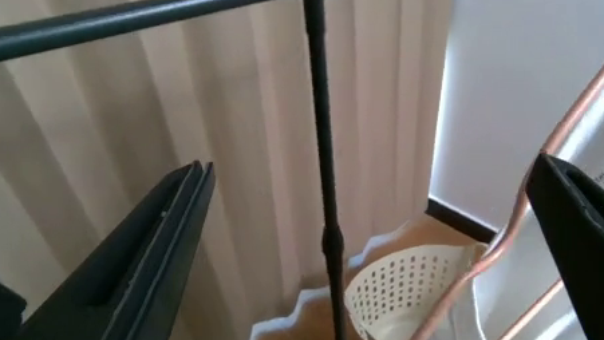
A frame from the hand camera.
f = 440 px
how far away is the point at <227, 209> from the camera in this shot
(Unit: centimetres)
Close to 111.3 cm.

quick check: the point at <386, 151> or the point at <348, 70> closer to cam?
Looks like the point at <348, 70>.

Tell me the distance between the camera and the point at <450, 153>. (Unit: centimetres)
Maybe 186.9 cm.

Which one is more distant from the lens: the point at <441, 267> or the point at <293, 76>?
The point at <441, 267> is further away.

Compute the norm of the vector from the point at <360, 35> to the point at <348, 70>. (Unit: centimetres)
Roughly 9.0 cm in a straight line.

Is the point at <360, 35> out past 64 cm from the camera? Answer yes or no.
Yes.

